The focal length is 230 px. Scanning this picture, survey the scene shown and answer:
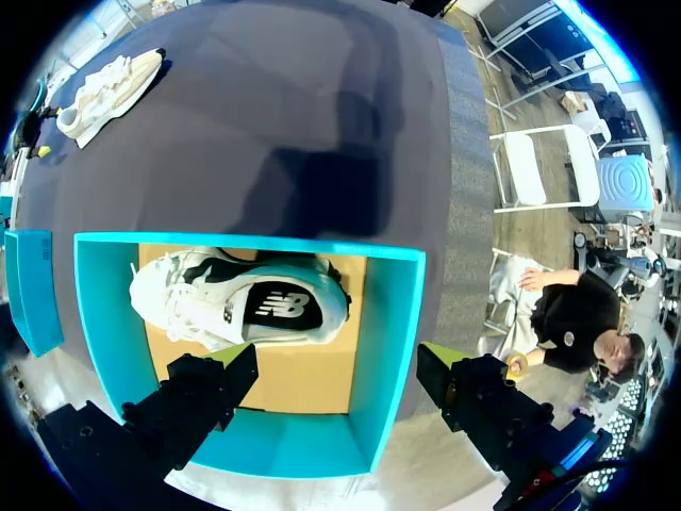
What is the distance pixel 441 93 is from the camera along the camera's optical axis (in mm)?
305

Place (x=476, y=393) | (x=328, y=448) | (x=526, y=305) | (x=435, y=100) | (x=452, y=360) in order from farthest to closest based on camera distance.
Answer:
(x=526, y=305) > (x=435, y=100) > (x=328, y=448) > (x=452, y=360) > (x=476, y=393)

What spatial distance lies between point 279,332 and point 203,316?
7.6 cm

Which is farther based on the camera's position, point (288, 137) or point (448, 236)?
point (448, 236)

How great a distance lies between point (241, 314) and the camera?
174mm

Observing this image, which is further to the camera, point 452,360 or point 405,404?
point 405,404

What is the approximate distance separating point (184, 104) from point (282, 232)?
0.943 ft

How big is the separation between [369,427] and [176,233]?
0.988ft

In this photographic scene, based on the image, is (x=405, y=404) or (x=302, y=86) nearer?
(x=302, y=86)

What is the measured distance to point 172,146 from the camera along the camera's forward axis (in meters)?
0.243

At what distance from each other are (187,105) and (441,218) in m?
0.455

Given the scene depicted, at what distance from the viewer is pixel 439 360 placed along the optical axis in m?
0.084

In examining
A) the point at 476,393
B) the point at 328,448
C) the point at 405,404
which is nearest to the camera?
the point at 476,393

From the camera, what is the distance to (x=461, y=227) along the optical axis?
0.336 metres

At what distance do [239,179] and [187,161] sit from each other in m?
0.096

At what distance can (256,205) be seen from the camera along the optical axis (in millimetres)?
279

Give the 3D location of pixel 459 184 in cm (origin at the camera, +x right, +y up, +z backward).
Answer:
(20.4, 12.9, -32.8)

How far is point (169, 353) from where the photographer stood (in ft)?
0.883

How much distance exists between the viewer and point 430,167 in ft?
1.033

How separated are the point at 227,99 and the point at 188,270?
0.263m

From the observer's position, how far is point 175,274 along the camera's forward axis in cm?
20.4

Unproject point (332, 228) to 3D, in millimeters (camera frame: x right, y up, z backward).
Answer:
(-9, 43, -299)

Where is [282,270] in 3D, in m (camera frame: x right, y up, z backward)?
(-0.053, -0.010, -0.206)
